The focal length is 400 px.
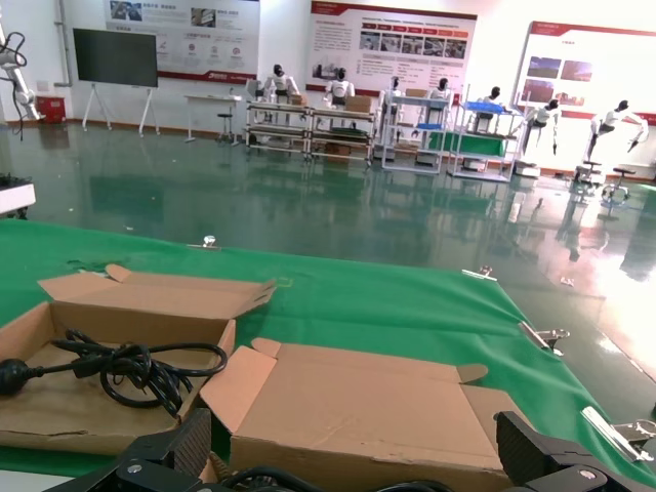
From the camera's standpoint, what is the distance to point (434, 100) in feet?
17.25

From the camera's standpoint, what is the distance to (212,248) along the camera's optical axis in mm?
864

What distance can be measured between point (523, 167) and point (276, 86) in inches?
150.91

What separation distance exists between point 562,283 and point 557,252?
644 mm

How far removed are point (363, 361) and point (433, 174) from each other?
5.43m

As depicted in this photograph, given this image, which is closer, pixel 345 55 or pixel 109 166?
pixel 109 166

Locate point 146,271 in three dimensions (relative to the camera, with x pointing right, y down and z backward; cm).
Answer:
(-33.8, 4.1, -73.4)

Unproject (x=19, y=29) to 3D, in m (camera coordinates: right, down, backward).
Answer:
(-4.209, -2.980, -5.398)

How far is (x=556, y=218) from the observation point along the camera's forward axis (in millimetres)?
4343

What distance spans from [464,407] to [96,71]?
713.3cm

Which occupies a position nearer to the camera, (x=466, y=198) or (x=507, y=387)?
(x=507, y=387)

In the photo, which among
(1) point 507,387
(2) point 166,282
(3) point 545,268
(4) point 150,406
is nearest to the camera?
(4) point 150,406

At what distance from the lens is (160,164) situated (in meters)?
4.78

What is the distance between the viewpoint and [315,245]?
3.06 m

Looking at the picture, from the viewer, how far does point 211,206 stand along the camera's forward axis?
11.981 ft

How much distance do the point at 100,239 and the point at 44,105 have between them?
6.64 m

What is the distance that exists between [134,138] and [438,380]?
254.62 inches

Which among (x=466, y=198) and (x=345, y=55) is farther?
(x=345, y=55)

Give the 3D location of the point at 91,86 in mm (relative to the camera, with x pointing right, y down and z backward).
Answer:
(-3676, -2500, -6125)

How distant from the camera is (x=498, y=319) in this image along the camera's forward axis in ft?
2.21

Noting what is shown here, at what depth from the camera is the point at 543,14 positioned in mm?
5553

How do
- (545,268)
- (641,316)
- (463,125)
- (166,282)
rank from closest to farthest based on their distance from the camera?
1. (166,282)
2. (641,316)
3. (545,268)
4. (463,125)

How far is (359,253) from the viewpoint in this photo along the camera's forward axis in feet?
9.84
